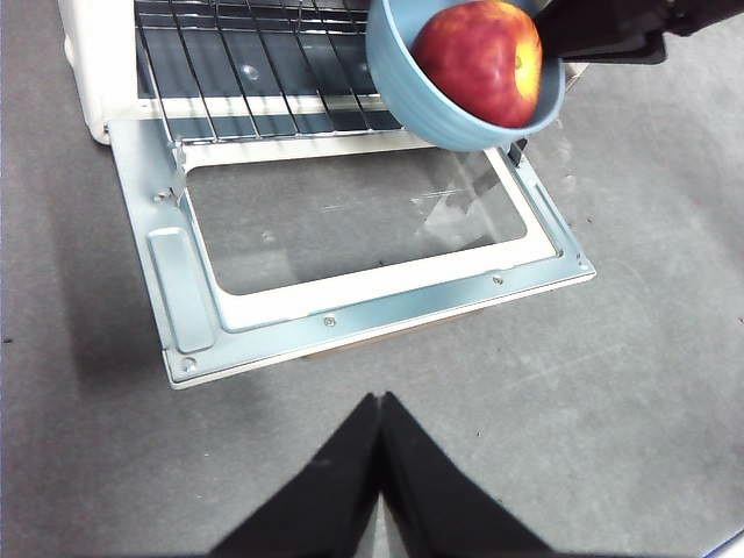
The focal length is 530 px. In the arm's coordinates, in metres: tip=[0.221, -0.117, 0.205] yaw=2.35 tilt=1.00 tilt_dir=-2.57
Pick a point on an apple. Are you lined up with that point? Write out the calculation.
Apple: pixel (479, 61)
Going straight down, the gripper lands at: (271, 543)
Error right in the image: about 0.067 m
Error up in the image: about 0.217 m
Image right, in the arm's axes = (cos(yaw), sin(yaw)) = (cos(2.35), sin(2.35)) = (-0.703, 0.711)
Image up, in the arm's axes = (-sin(yaw), cos(yaw)) = (-0.711, -0.703)
Move = error right * image right + error up * image up = 0.067 * (-0.703, 0.711) + 0.217 * (-0.711, -0.703) = (-0.201, -0.105) m
Target = tip + move = (0.221, -0.117) + (-0.201, -0.105) = (0.020, -0.222) m
Length of the move = sqrt((-0.201)^2 + (-0.105)^2) = 0.227 m
Lined up (within 0.02 m)? 0.227 >= 0.02, so no
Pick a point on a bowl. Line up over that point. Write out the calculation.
Bowl: pixel (431, 112)
Going straight down, the gripper lands at: (271, 543)
Error right in the image: about 0.046 m
Error up in the image: about 0.193 m
Image right, in the arm's axes = (cos(yaw), sin(yaw)) = (cos(2.35), sin(2.35)) = (-0.703, 0.711)
Image up, in the arm's axes = (-sin(yaw), cos(yaw)) = (-0.711, -0.703)
Move = error right * image right + error up * image up = 0.046 * (-0.703, 0.711) + 0.193 * (-0.711, -0.703) = (-0.170, -0.103) m
Target = tip + move = (0.221, -0.117) + (-0.170, -0.103) = (0.051, -0.220) m
Length of the move = sqrt((-0.170)^2 + (-0.103)^2) = 0.199 m
Lined up before the move (within 0.02 m)? 0.199 >= 0.02, so no
